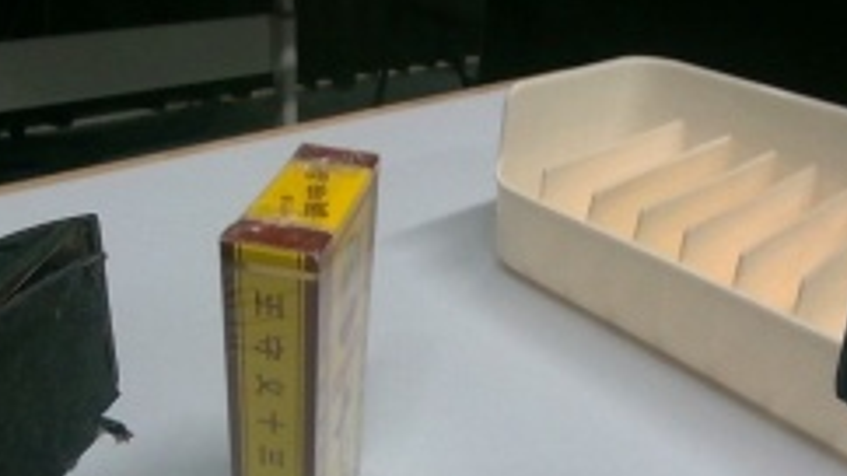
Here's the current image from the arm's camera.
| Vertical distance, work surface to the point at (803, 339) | 4.8 centimetres |
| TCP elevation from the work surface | 14.2 centimetres |
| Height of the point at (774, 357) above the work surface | 3.5 centimetres |
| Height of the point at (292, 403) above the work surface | 7.5 centimetres |
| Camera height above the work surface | 19.8 centimetres |
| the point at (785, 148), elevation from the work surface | 6.9 centimetres |
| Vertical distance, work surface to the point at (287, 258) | 11.6 centimetres |
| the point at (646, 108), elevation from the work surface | 7.0 centimetres |
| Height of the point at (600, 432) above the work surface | 0.0 centimetres |
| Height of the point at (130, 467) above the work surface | 0.0 centimetres |
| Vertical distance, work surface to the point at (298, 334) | 9.6 centimetres |
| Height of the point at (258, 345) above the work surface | 9.1 centimetres |
